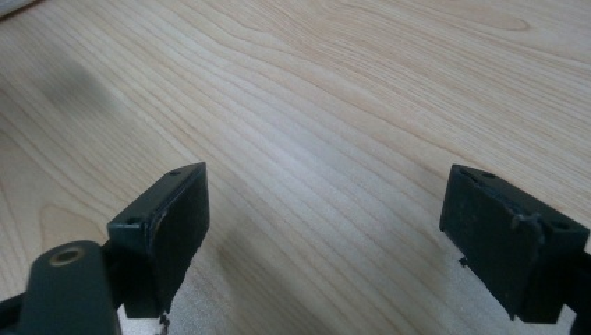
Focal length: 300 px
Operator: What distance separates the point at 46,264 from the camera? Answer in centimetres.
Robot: 5.4 centimetres.
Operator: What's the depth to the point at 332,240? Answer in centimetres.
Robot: 10.8 centimetres.
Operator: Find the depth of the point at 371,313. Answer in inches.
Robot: 3.8 inches.
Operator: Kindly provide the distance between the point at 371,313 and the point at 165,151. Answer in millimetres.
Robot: 102 millimetres.
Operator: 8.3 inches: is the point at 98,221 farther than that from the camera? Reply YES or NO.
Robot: NO.
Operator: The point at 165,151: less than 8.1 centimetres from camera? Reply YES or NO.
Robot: NO.
